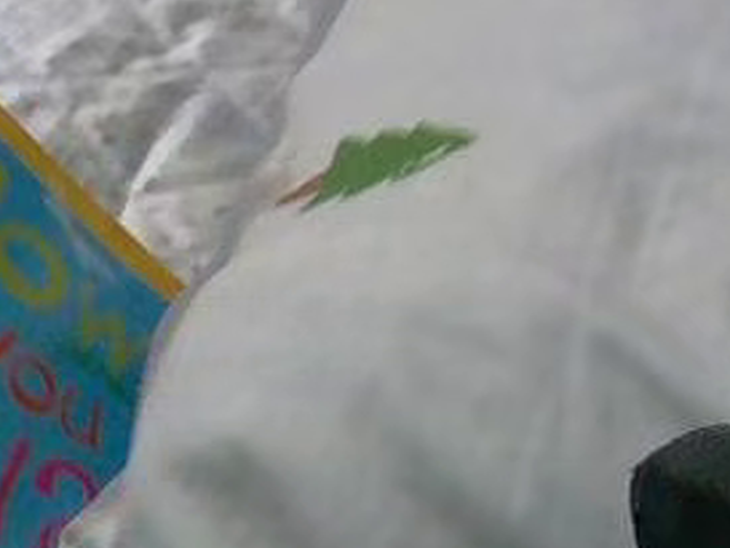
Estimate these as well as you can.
[request] What's the as-the-crow-flies distance from the spot at 581,236 to the pillow at 557,367?
(A) 2.0 in
(B) 1.3 in
(C) 0.6 in
(D) 0.9 in
[reply] B
[request] Give me the range from the camera to the spot at 581,236.
(A) 5.6 in
(B) 18.3 in
(C) 10.1 in
(D) 3.1 in
[reply] C
[request] Looking at this photo, what's the depth of the pillow at 557,367?
(A) 9.4 in
(B) 18.2 in
(C) 35.4 in
[reply] A
[request] Give the depth of the spot at 560,431 relative to the camera.
(A) 9.2 in
(B) 5.2 in
[reply] A
[request] What's the camera's distance to the spot at 533,185?
(A) 10.7 in
(B) 37.6 in
(C) 20.0 in
[reply] A
[request] I'm wondering how far the spot at 533,185 is from the spot at 421,458.
(A) 2.9 in
(B) 4.4 in
[reply] A
[request] Which object has the greater depth, the spot at 282,330 or the spot at 52,356?
(A) the spot at 282,330
(B) the spot at 52,356
[reply] B
[request] What is the depth value of the spot at 9,36?
(A) 66.1 in
(B) 38.4 in
(C) 22.4 in
(D) 113.8 in
[reply] C
